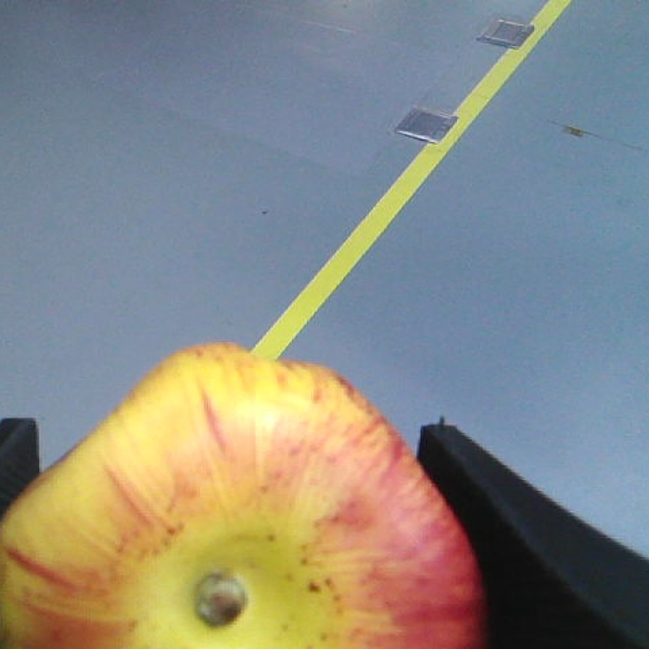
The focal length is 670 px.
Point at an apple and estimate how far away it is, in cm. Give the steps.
Pixel: (244, 507)
Opposite edges: (20, 496), (440, 496)
Size in the image = 440 - 20 = 420 px
Physical size ≈ 5.9 cm
Depth = focal length × physical size / size in the image = 670 × 5.9 / 420 = 9.4 cm
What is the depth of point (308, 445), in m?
0.09
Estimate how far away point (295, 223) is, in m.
1.53
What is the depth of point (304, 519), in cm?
8.9
